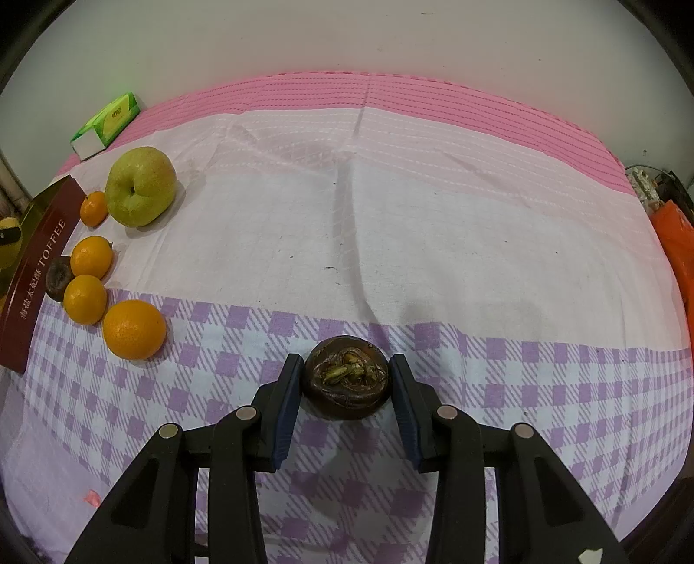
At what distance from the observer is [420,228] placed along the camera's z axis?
0.162 meters

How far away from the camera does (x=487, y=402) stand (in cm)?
11.5

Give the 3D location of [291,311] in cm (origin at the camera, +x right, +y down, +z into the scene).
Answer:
(-2.8, 0.9, 13.9)

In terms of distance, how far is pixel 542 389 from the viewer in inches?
4.56

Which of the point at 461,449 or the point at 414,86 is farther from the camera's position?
the point at 414,86

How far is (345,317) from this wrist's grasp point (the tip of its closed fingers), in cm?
2.6

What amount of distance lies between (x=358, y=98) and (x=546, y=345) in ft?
1.034

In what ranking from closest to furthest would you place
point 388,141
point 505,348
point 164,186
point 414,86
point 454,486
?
point 454,486, point 505,348, point 164,186, point 388,141, point 414,86

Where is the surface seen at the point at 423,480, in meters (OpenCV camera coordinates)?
(0.037, 0.086, 0.099)

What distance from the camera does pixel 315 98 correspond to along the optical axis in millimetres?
258

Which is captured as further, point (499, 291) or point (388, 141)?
point (388, 141)

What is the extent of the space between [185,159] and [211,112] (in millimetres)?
119

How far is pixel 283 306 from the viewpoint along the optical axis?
0.458 ft

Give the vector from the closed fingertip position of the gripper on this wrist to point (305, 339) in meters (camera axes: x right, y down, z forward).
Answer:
(-0.021, -0.014, 0.003)

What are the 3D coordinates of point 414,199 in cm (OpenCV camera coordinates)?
(4.8, -6.7, 17.4)

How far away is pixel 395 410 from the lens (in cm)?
10.0

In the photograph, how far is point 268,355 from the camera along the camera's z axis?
12.8cm

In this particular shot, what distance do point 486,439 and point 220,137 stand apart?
1.035 feet

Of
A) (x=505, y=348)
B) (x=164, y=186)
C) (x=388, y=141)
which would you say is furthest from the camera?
(x=388, y=141)

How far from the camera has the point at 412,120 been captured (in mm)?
230

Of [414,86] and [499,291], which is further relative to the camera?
[414,86]

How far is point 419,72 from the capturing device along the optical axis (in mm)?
289

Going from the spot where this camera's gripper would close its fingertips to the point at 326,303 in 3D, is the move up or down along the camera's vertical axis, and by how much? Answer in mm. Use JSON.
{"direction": "up", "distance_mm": 32}

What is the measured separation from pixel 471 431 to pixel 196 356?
0.438ft

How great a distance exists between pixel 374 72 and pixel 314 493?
476 mm

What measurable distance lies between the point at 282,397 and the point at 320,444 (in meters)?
0.041

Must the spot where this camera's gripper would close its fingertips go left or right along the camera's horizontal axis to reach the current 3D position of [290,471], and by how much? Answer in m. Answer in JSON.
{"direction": "left", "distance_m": 0.026}
